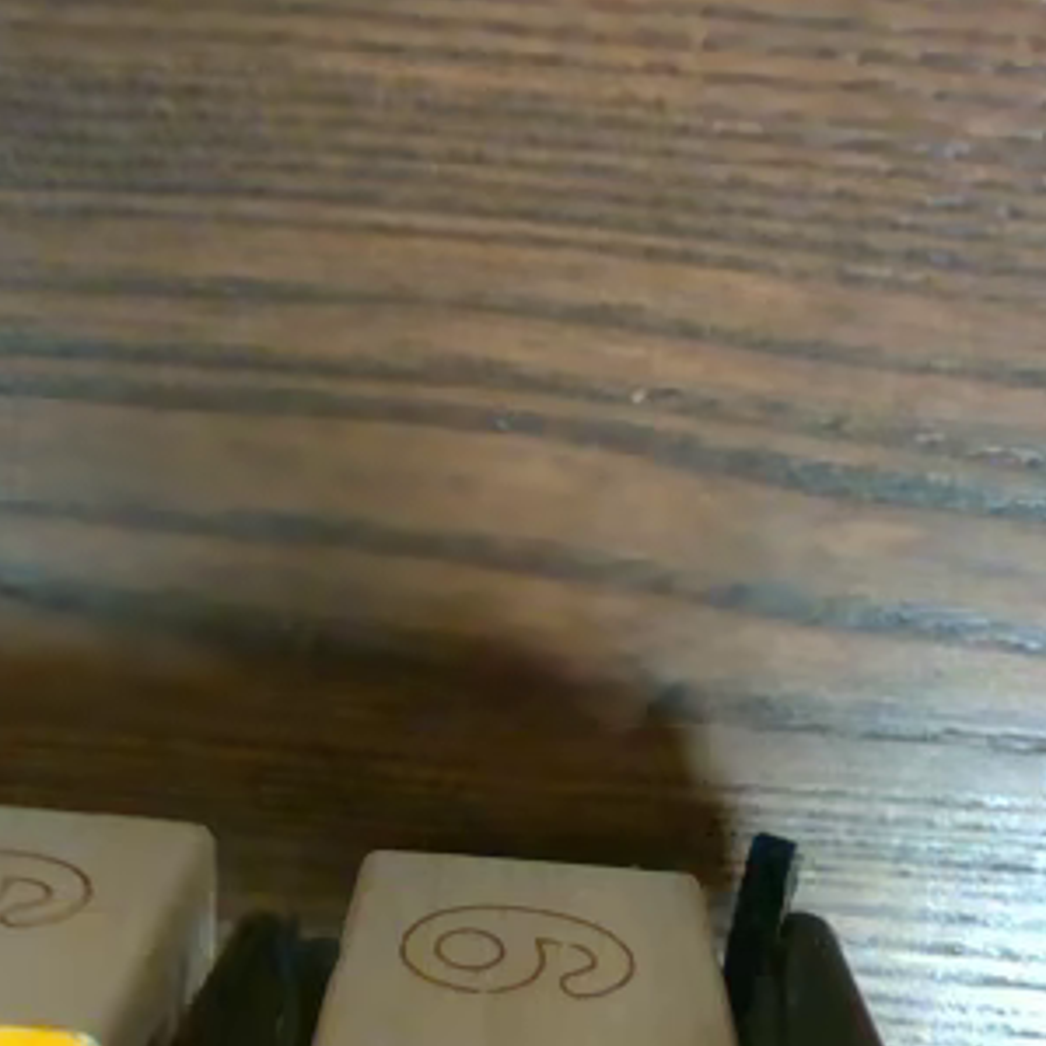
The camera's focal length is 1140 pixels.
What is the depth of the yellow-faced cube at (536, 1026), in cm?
7.5
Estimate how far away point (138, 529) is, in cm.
9.7
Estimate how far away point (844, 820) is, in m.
0.102
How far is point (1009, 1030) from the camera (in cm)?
10.7
